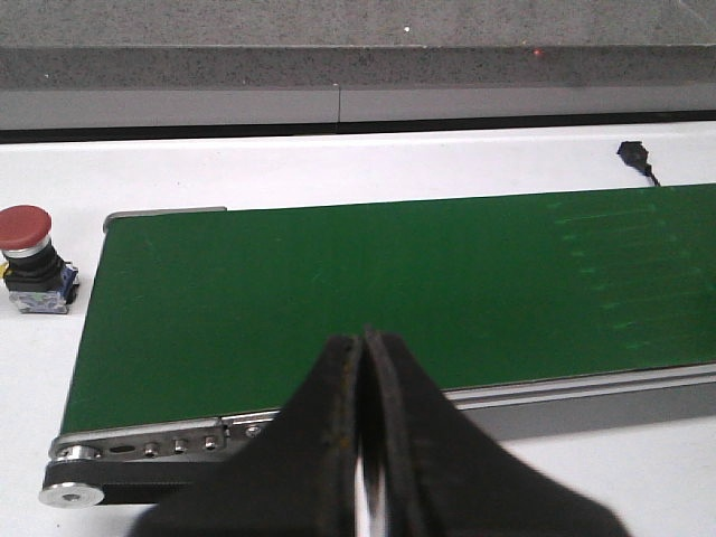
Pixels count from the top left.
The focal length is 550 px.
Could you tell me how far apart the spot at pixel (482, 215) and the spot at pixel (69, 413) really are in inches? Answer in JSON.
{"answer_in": 11.0}
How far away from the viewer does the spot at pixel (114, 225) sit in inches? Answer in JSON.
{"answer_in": 14.3}
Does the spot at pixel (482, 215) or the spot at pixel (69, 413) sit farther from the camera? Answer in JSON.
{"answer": "spot at pixel (482, 215)"}
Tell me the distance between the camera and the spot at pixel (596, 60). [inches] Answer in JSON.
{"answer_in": 20.8}
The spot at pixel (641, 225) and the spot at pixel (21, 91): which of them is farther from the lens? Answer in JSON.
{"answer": "spot at pixel (21, 91)"}
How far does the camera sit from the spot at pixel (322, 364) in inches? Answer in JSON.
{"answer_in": 3.8}
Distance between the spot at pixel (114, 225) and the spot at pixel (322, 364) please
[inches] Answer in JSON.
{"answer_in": 12.2}
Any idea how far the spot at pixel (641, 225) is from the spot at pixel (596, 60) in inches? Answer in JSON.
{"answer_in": 8.4}
